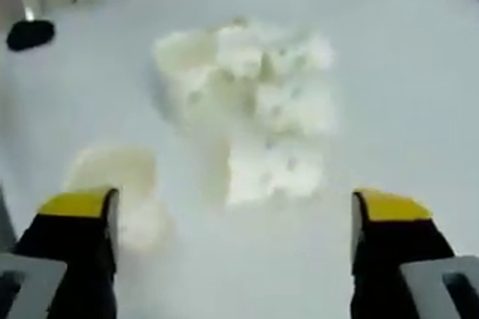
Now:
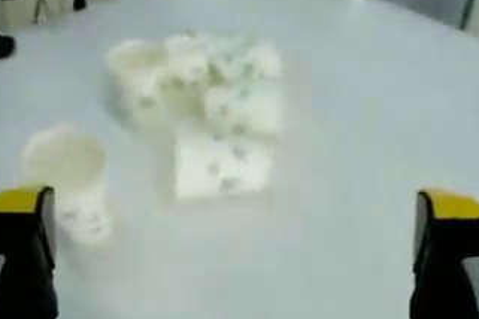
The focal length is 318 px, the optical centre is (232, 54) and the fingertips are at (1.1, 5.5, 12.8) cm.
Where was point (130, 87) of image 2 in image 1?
[179, 82]
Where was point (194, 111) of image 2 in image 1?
[244, 106]
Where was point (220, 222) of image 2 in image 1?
[269, 228]
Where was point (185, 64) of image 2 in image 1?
[237, 59]
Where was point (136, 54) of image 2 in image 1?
[186, 49]
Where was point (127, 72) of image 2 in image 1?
[177, 69]
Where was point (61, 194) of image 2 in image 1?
[124, 197]
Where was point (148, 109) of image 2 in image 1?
[196, 104]
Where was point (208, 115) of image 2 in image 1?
[258, 112]
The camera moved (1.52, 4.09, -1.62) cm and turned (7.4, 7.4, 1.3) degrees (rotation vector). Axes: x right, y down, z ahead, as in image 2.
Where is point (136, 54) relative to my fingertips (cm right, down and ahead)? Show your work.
Same point in image 1: (186, 49)
Lens distortion: small
Without the rotation = (186, 49) rotated by (-7.4, -7.4, -1.3) degrees = (143, 92)
Disparity in y = 92 − 54 = 38 px
Pixels from centre = 92 − 54 = 38 px
Depth = (focal length × move down − pixels from centre × move ahead) / disparity = (318 × 4.09 − 38 × (-1.62)) / 38 = (1300.62 − (-61.56)) / 38 = 1362.18 / 38 = 35.8 cm
Right of the camera ≈ -11.2 cm
Down from the camera ≈ 0.0 cm
Offset = (right, down, depth) − fingertips = (-11.2, 0.0, 35.8) − (1.1, 5.5, 12.8) = (-12.3, -5.5, 23.0) cm
Would the fingertips close on that exact spot? no
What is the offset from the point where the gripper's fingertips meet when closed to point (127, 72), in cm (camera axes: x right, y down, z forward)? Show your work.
Same point in image 1: (177, 69)
Lens distortion: small
Without the rotation = (177, 69) rotated by (-7.4, -7.4, -1.3) degrees = (133, 114)
Disparity in y = 114 − 72 = 42 px
Pixels from centre = 114 − 54 = 60 px
Depth = (focal length × move down − pixels from centre × move ahead) / disparity = (318 × 4.09 − 60 × (-1.62)) / 42 = (1300.62 − (-97.2)) / 42 = 1397.82 / 42 = 33.3 cm
Right of the camera ≈ -11.5 cm
Down from the camera ≈ 2.0 cm
Offset = (right, down, depth) − fingertips = (-11.5, 2.0, 33.3) − (1.1, 5.5, 12.8) = (-12.6, -3.5, 20.5) cm
Would the fingertips close on that exact spot? no
